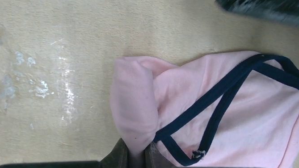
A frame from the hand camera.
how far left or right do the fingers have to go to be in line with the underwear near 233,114 7.4 cm right.
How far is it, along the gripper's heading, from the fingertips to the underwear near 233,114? Approximately 1.4 cm.
